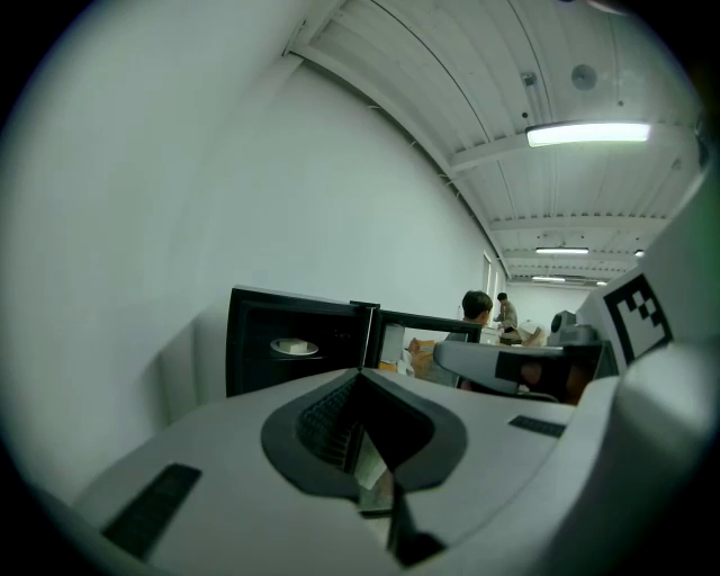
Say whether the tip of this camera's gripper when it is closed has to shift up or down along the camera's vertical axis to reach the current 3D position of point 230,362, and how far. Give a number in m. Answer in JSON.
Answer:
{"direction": "down", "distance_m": 0.092}

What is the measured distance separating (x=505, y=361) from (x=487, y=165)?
95.45 inches

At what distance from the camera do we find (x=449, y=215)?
5.762 ft

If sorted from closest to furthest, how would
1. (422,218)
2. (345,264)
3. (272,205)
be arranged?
(272,205)
(345,264)
(422,218)

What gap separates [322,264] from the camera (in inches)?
34.35

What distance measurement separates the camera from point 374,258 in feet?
3.583

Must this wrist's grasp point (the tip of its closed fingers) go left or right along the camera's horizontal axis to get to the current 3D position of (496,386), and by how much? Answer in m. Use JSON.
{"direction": "right", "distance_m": 0.093}

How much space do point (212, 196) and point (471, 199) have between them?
2.643 metres

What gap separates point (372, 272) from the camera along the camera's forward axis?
1093mm

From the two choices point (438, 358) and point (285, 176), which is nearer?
point (438, 358)

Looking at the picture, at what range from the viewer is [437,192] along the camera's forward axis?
158.7 cm

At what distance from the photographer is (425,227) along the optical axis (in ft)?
4.788

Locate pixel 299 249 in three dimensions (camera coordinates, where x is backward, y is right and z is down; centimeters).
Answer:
(-79.0, -29.8, -18.8)

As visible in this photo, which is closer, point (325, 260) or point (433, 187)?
point (325, 260)

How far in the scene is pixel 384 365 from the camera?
1.614 ft

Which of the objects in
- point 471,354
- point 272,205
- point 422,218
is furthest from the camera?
point 422,218

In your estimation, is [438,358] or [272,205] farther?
[272,205]

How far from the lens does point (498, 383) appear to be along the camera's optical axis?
9.5 centimetres

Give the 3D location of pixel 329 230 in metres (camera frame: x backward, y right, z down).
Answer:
(-0.881, -0.172, -0.311)

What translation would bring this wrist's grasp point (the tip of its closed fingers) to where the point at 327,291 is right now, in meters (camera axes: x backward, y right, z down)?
(-0.794, -0.186, -0.030)

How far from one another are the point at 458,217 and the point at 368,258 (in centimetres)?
163.8

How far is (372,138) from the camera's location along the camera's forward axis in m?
1.026

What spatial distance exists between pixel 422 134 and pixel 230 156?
156.7 cm

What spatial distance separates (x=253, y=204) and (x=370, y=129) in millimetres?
1063

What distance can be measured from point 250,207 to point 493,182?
2.630m

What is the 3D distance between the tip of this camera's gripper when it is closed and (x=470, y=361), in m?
0.079

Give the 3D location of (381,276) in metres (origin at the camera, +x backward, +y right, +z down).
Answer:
(-1.146, 0.143, -0.078)
